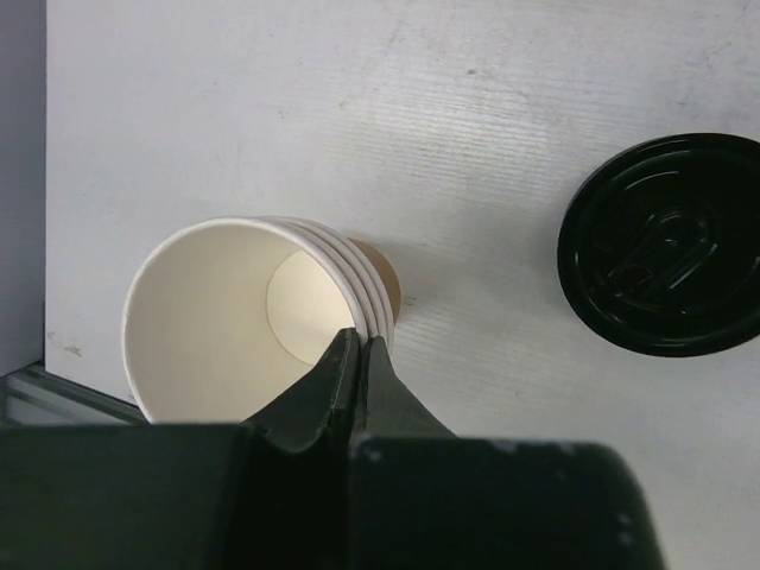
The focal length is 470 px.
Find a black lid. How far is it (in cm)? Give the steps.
Location: (658, 252)
Edge pixels: (659, 139), (659, 354)
Size in the image = 354 - 139 = 215 px
True size ≈ 8.7 cm
Distance = focal length · true size / size in the image = 470 · 8.7 / 215 = 19.0 cm
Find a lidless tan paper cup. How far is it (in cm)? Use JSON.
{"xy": [235, 305], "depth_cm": 20.5}
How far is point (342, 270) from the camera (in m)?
0.145
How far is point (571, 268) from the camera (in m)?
0.196
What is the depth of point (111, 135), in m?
0.321
